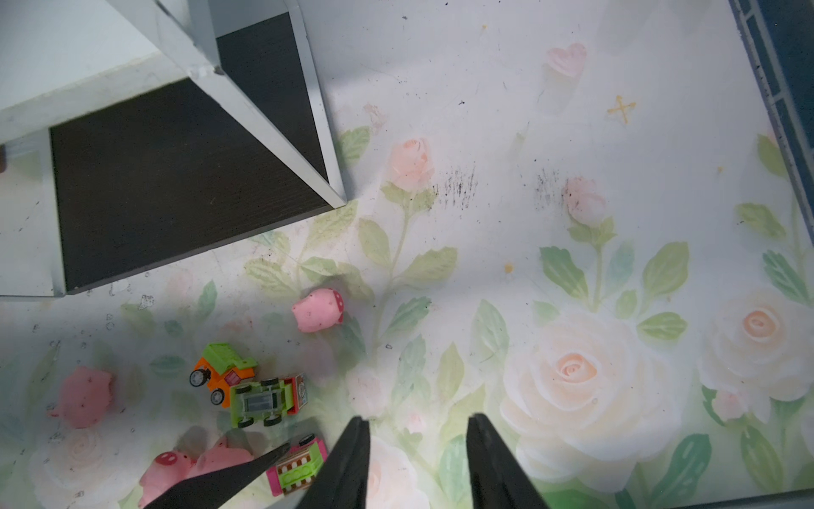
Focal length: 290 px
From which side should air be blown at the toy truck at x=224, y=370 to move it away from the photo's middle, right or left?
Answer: Right.
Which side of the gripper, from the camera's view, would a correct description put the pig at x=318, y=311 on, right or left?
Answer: Left.
